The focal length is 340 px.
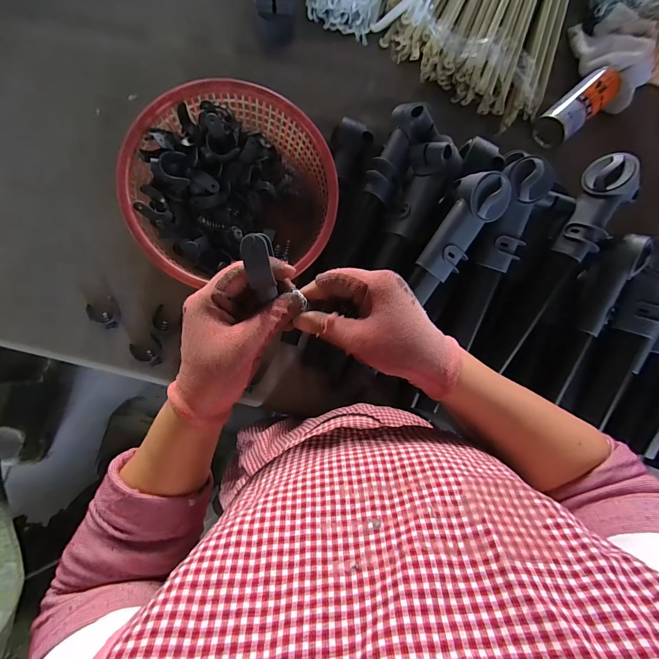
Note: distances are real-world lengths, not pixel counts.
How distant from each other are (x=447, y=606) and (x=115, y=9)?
0.887 metres

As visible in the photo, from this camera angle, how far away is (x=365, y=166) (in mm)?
562

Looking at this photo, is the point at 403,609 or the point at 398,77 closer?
the point at 403,609

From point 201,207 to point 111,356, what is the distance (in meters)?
0.276

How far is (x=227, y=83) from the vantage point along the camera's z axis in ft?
1.602

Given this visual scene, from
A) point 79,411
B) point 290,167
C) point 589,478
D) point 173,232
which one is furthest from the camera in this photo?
point 79,411

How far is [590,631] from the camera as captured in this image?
0.151 m

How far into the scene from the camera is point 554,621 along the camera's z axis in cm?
15.2

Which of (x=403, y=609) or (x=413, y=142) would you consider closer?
(x=403, y=609)

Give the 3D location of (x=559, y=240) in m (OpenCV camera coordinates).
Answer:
(0.362, -0.140, 0.530)

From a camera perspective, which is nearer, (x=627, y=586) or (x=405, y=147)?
(x=627, y=586)

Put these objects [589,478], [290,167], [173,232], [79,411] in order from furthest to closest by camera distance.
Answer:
[79,411]
[290,167]
[173,232]
[589,478]

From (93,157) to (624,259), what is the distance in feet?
2.711

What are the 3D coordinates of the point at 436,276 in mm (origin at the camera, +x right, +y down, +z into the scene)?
(157, -78, 498)

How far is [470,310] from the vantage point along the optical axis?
0.537m

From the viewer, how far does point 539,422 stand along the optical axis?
28.1cm

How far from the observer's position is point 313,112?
0.592 m

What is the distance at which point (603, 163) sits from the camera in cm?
51.2

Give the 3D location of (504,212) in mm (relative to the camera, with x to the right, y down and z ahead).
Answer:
(254, -170, 490)

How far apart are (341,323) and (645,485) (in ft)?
0.883

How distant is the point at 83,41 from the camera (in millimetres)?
558

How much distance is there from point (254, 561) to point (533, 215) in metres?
0.603

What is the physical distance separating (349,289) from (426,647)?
0.213 m
